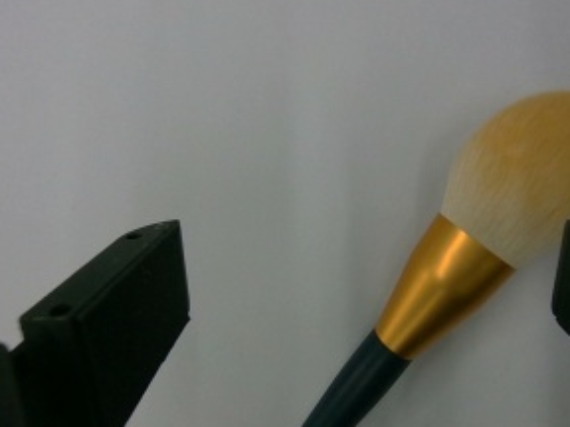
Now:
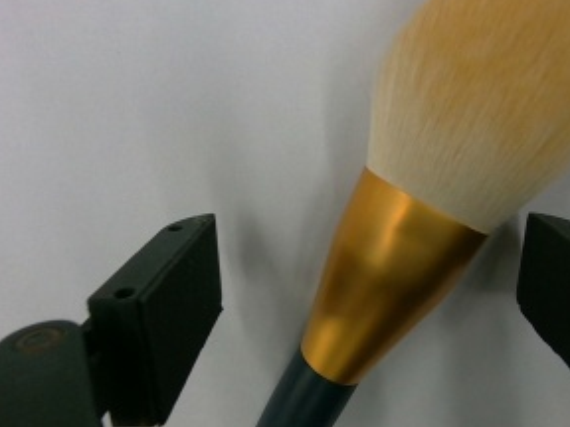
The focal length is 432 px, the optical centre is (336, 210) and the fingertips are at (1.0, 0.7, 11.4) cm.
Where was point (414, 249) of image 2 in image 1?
[464, 268]
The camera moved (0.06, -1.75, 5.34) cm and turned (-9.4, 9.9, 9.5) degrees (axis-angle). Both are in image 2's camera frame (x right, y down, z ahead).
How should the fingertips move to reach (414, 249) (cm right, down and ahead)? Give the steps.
Match in image 1: (464, 268)
Lens distortion: small
Corrected for the turn = (464, 268) rotated by (9.4, -9.9, -9.5) degrees = (387, 181)
Shift in y = 181 − 249 = -68 px
Pixels from centre = 181 − 210 = -29 px
Depth = (focal length × move down − pixels from centre × move ahead) ÷ shift = (432 × (-1.75) − (-29) × 5.34) ÷ (-68) = (-756 − (-154.86)) ÷ (-68) = -601.14 ÷ (-68) = 8.8 cm
Right of the camera = (x − centre x) × depth ÷ focal length = (414 − 336) × 8.8 ÷ 432 = 1.6 cm
Down from the camera = (y − centre y) × depth ÷ focal length = (249 − 210) × 8.8 ÷ 432 = 0.8 cm
From the fingertips = (right, down, depth) − fingertips = (1.6, 0.8, 8.8) − (1.0, 0.7, 11.4) = (0.6, 0.1, -2.6) cm
Between the fingers? yes
